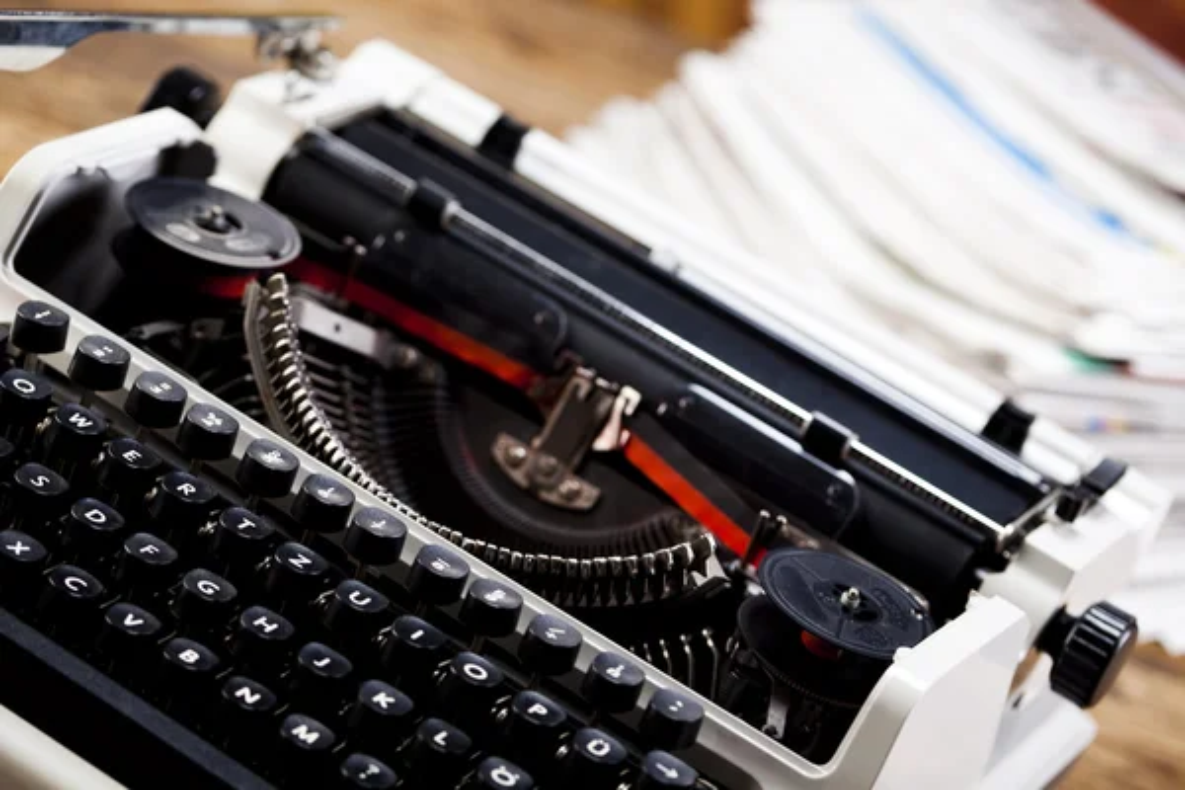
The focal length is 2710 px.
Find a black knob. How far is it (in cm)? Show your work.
Position in the image: (1089, 650)
Edge pixels: (1061, 694), (1116, 607)
Span in pixels = sqrt((1116 - 1061)^2 + (694 - 607)^2) = 103 px
Actual span: about 3.0 cm
Distance = focal length * actual span / span in pixels = 2710 * 3.0 / 103 = 78.9 cm
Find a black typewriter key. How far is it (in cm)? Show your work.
Position in the image: (471, 690)
Edge pixels: (467, 652), (476, 731)
Span in pixels = sqrt((476 - 467)^2 + (731 - 652)^2) = 80 px
Actual span: about 2.0 cm
Distance = focal length * actual span / span in pixels = 2710 * 2.0 / 80 = 67.8 cm
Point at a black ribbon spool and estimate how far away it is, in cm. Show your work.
Position in the image: (816, 646)
Edge pixels: (759, 727), (871, 569)
Span in pixels = sqrt((871 - 759)^2 + (727 - 569)^2) = 194 px
Actual span: about 5.2 cm
Distance = focal length * actual span / span in pixels = 2710 * 5.2 / 194 = 72.6 cm
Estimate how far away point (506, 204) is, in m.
0.88
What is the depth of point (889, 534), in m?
0.78
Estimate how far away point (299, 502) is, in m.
0.72
